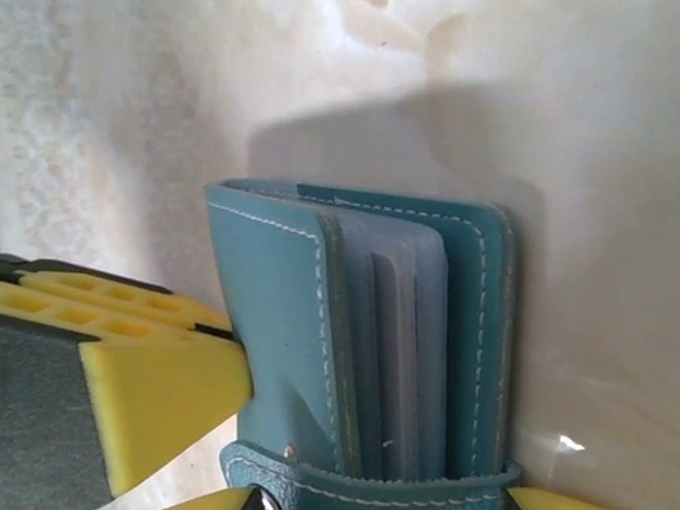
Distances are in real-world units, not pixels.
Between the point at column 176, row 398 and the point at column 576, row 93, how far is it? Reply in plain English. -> Roughly 104 mm in a straight line.
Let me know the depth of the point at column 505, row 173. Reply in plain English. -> Approximately 87 mm.
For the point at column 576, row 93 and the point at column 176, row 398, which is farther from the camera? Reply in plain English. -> Farther: the point at column 176, row 398
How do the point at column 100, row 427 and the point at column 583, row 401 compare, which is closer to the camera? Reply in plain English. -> That's the point at column 583, row 401.
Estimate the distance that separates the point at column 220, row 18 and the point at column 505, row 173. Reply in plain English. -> Looks like 96 mm.
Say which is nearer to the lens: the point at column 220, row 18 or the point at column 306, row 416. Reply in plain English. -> It looks like the point at column 306, row 416 is nearer.
